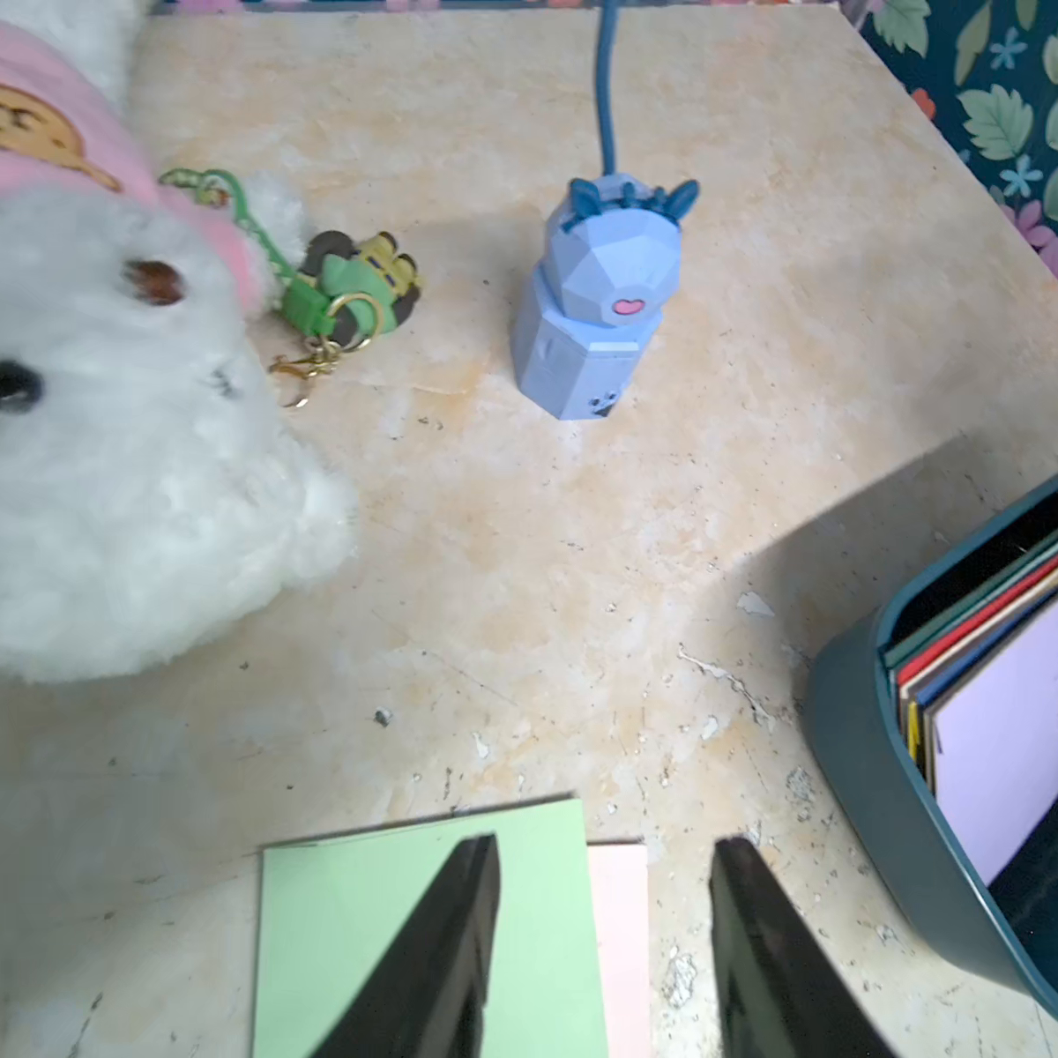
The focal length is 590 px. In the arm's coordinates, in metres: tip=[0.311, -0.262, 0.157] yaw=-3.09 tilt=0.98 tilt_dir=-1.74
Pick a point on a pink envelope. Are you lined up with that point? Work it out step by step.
Pink envelope: pixel (618, 934)
Where the gripper would land, going straight down: (493, 859)
Offset right in the image ≈ 0.049 m
Offset up in the image ≈ -0.025 m
Image right, in the arm's axes = (cos(yaw), sin(yaw)) = (cos(-3.09), sin(-3.09)) = (-0.999, -0.052)
Image up, in the arm's axes = (-sin(yaw), cos(yaw)) = (0.052, -0.999)
Move = offset right × image right + offset up × image up = 0.049 × (-0.999, -0.052) + (-0.025) × (0.052, -0.999) = (-0.050, 0.022) m
New position = tip + move = (0.311, -0.262) + (-0.050, 0.022) = (0.261, -0.240) m
Length of the move = √((-0.050)² + 0.022²) = 0.055 m
Lined up (within 0.02 m)? 0.055 ≥ 0.02, so no
